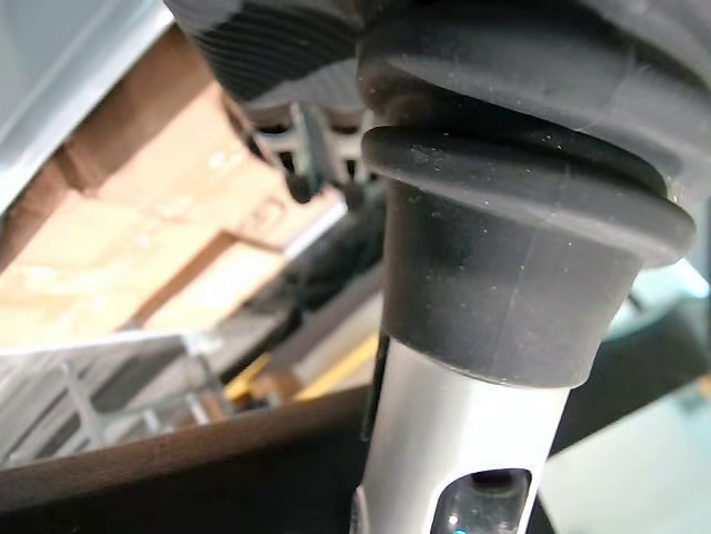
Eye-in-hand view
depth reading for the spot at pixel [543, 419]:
72 millimeters
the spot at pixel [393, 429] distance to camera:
82 millimeters
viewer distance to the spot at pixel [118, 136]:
306 millimeters
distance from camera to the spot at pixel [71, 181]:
314 millimeters
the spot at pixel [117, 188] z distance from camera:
336 millimeters
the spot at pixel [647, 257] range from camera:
61 millimeters
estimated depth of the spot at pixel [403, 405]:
78 millimeters
